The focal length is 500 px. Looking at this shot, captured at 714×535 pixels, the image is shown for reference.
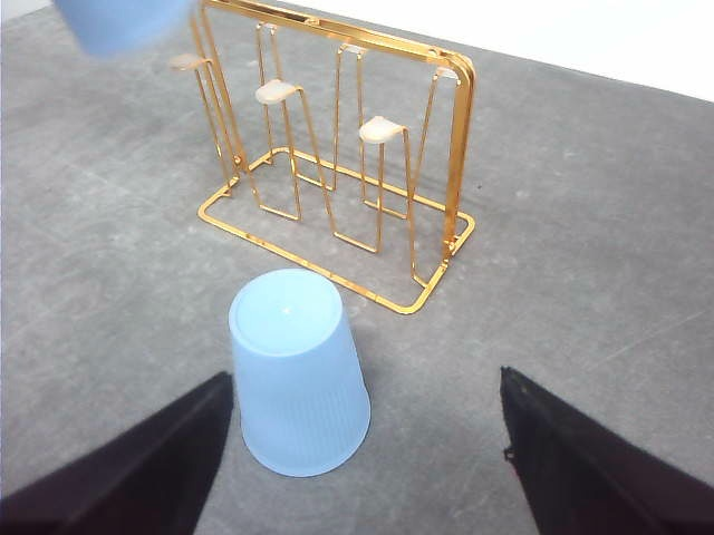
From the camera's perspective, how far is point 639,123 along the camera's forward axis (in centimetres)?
56.0

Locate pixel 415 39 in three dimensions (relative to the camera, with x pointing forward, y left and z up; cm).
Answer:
(71.4, -6.9, 32.0)

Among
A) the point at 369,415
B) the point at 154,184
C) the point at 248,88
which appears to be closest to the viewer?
the point at 369,415

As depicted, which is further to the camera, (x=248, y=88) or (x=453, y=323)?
(x=248, y=88)

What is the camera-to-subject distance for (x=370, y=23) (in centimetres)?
75.5

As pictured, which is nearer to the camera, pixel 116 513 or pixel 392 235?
pixel 116 513

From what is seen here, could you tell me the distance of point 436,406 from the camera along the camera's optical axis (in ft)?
1.089

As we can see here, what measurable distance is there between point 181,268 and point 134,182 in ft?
0.454

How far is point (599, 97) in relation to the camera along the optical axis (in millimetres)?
597

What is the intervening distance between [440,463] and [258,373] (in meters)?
0.133

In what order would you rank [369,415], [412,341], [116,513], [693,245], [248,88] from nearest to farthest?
[116,513] < [369,415] < [412,341] < [693,245] < [248,88]

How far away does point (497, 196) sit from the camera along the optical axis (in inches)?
18.81

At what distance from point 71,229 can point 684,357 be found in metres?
0.505

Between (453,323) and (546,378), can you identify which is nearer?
(546,378)

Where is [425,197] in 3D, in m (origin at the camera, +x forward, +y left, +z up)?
(0.478, -0.056, 0.065)

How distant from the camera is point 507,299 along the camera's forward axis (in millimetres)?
393

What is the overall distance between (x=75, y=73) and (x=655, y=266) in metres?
0.704

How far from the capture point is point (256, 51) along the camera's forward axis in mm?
690

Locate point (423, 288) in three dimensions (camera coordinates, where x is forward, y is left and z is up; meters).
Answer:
(0.401, -0.045, -0.017)

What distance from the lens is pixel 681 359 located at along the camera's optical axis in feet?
1.162

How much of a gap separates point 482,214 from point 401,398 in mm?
202

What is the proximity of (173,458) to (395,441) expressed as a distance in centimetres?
24.2

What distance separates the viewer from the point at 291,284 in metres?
0.261
